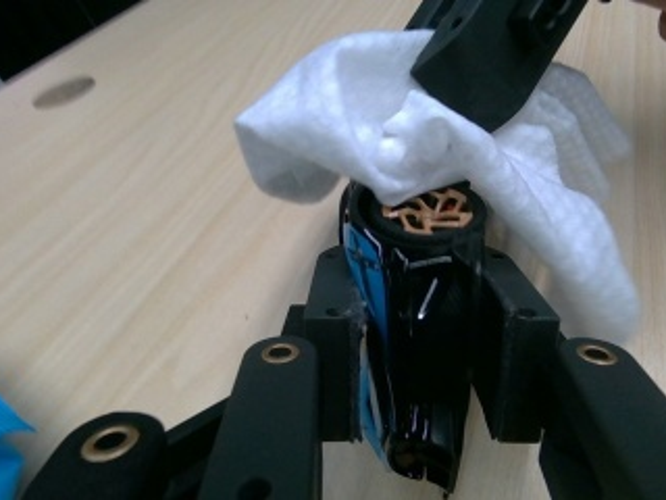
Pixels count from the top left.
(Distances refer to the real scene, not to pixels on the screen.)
Give an estimate of the distance between pixel x=367, y=144 and pixel x=415, y=213. Round it.
2 centimeters
Who is nearer to the camera, pixel x=1, y=421 or pixel x=282, y=292?
pixel x=1, y=421
Camera distance of pixel x=415, y=213? Round it.
8 centimeters
